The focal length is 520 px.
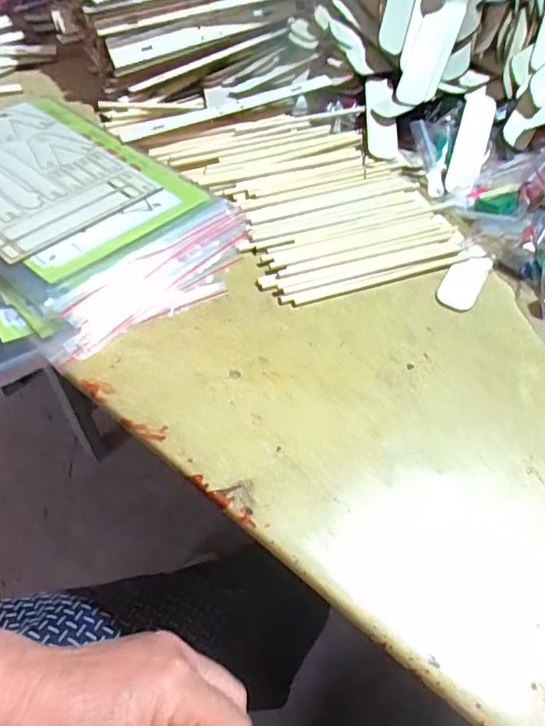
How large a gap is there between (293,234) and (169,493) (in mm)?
732

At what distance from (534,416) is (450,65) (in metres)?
0.356

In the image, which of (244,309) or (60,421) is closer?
(244,309)

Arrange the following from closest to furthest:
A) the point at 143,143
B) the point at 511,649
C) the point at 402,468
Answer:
the point at 511,649, the point at 402,468, the point at 143,143

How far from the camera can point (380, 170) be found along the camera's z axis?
0.463m

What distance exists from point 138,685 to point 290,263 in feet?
0.915

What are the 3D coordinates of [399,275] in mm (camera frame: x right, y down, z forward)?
(96, -66, 392)

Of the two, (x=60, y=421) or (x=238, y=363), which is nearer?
(x=238, y=363)

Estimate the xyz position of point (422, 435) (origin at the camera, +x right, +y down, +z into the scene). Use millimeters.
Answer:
(90, 44, 306)

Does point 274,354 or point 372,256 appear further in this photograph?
point 372,256

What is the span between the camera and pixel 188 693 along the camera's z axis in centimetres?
24.2

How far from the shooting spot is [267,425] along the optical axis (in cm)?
30.7

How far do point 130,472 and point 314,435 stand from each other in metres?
0.791

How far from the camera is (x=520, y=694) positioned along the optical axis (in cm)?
22.3

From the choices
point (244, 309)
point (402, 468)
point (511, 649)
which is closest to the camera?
point (511, 649)

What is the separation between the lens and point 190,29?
51.4 cm

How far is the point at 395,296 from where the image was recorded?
1.246 ft

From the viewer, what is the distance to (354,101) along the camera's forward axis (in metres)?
0.504

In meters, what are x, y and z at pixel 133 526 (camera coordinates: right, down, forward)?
(-0.274, 0.323, 1.016)

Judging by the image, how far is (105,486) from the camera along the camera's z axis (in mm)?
1018

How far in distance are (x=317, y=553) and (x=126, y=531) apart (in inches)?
33.60

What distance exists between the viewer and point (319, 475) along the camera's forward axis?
11.24 inches

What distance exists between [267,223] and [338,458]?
0.685ft
